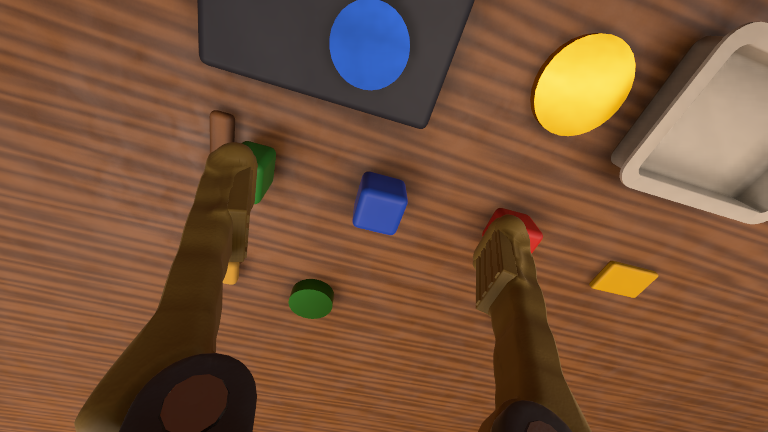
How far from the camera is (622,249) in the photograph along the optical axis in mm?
453

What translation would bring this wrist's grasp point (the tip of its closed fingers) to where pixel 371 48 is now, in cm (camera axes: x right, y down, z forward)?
(-0.7, -13.8, 12.3)

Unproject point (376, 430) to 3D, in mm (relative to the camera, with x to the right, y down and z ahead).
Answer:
(-19, 539, 768)

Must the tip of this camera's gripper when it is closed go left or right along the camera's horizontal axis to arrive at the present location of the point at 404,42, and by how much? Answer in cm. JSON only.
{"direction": "right", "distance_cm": 2.1}

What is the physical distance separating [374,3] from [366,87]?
0.063 meters

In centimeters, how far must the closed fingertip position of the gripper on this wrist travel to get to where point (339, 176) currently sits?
25.4

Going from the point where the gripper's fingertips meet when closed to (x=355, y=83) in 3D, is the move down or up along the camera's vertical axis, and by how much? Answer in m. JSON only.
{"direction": "up", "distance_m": 0.115}

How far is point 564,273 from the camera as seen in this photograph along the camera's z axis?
47.8cm

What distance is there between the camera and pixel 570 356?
0.604 meters

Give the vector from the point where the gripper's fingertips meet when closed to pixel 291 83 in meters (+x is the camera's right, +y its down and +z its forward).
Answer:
(-0.082, -0.119, 0.146)

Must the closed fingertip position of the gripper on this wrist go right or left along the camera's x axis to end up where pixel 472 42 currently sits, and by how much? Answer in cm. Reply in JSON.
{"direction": "right", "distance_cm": 9.1}

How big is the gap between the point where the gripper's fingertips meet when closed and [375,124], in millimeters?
232

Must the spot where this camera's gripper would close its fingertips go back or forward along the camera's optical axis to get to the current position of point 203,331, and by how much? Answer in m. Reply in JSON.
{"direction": "back", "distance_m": 0.075}

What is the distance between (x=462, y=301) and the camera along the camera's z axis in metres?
0.510

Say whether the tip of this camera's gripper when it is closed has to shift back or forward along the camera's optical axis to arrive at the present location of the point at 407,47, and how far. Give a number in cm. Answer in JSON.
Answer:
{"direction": "forward", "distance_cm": 12.3}

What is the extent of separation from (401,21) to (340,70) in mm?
64

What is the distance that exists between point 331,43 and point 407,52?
64 mm

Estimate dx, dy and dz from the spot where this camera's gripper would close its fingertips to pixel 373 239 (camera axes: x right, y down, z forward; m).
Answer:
(-0.012, 0.037, 0.299)

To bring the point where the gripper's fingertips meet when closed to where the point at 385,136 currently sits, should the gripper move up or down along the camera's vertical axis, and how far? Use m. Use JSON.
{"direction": "up", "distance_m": 0.088}

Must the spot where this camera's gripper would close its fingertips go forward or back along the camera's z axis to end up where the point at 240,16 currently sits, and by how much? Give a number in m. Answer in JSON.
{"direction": "forward", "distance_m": 0.117}
